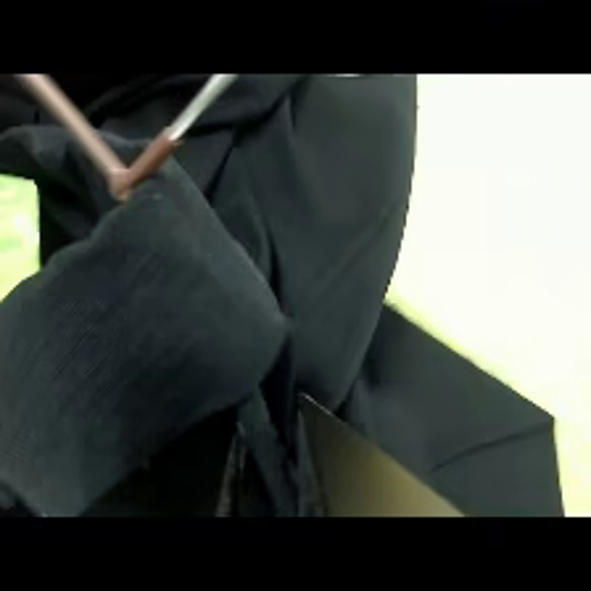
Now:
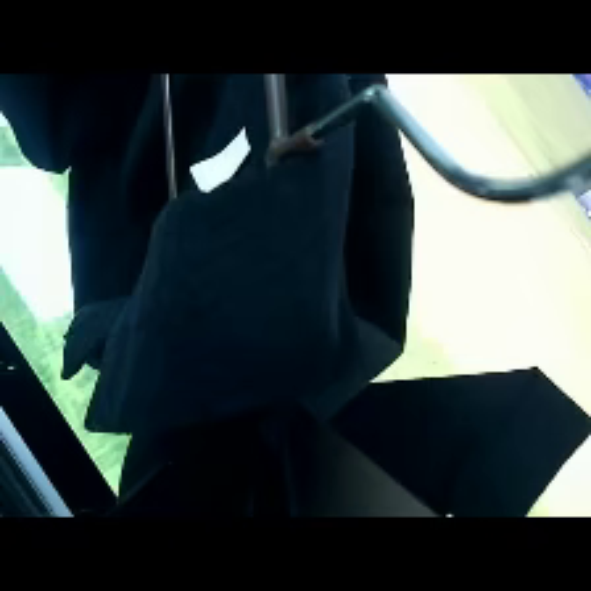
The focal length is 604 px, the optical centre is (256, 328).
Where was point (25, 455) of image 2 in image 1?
out of view
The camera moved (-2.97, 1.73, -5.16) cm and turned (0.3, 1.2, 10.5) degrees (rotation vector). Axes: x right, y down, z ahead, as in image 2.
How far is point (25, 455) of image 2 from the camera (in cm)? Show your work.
In image 1: out of view, so can't triangulate
Depth by eye ≈ 48.5 cm
